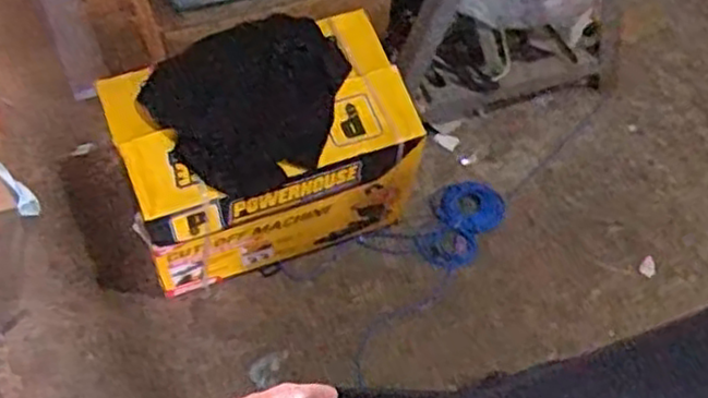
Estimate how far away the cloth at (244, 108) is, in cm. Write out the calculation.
Endpoints: (172, 155), (344, 57)
Real size: about 36.3 cm
Size in pixels = sqrt((344 - 172)^2 + (155 - 57)^2) = 198 px
Focal length: about 770 px
Distance = focal length * real size / size in pixels = 770 * 36.3 / 198 = 141.2 cm
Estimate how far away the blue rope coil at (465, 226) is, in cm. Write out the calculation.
Endpoints: (487, 184), (428, 263)
Real size: about 22.6 cm
Size in pixels = sqrt((487 - 428)^2 + (263 - 184)^2) = 99 px
Distance = focal length * real size / size in pixels = 770 * 22.6 / 99 = 175.8 cm
